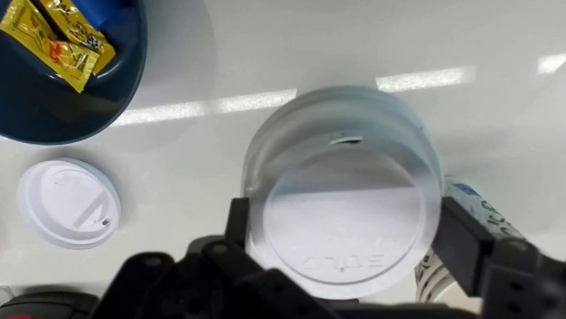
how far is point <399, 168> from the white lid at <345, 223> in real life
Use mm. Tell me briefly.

Approximately 29 millimetres.

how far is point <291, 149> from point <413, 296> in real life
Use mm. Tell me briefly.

Approximately 317 millimetres.

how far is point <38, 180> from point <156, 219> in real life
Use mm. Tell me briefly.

Approximately 112 millimetres.

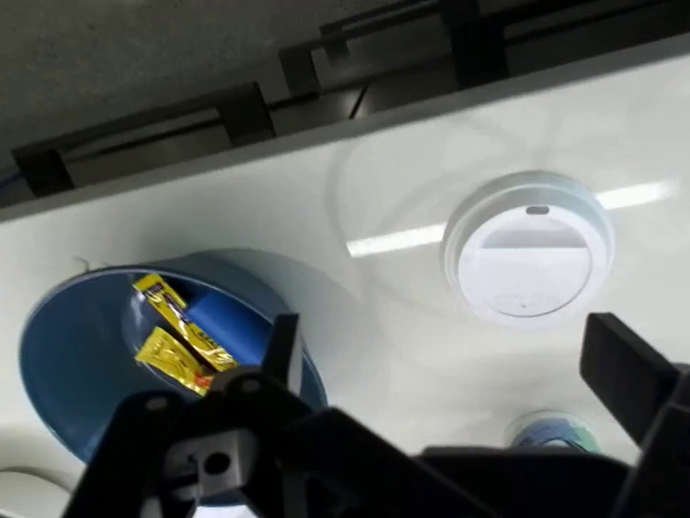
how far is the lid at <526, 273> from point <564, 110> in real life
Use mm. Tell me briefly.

Approximately 85 millimetres.

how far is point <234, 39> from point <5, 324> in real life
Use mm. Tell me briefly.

Approximately 841 millimetres.

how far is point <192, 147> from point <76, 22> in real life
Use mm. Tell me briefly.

Approximately 896 millimetres.

